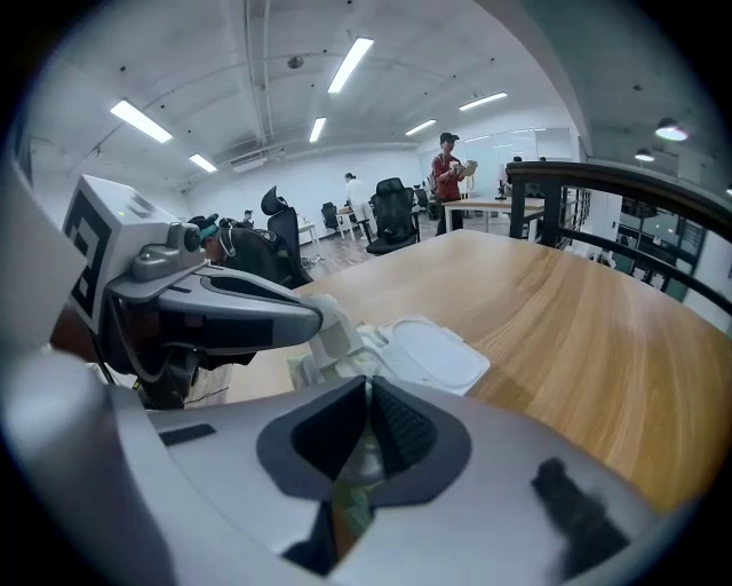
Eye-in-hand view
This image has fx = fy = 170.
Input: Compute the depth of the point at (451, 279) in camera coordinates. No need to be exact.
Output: 13 in
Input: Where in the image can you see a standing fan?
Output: not visible
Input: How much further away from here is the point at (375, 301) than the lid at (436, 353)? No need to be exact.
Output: 7 in
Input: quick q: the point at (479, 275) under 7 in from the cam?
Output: no
